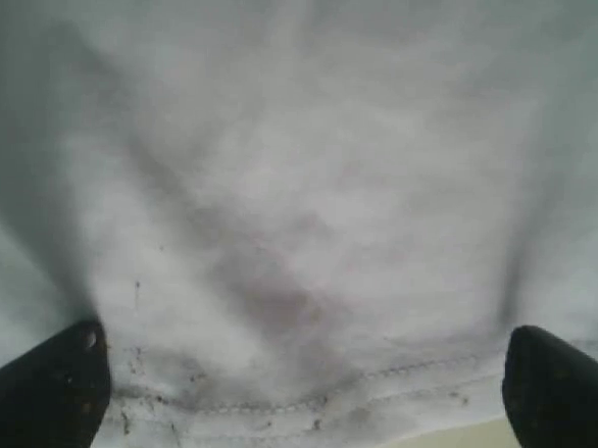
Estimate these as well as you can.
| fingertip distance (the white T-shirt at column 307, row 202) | 3.6cm |
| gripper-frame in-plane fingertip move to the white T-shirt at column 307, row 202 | right by 0.1cm, up by 3.5cm |
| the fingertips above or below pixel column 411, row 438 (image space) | above |
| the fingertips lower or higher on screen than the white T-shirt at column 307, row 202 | lower |
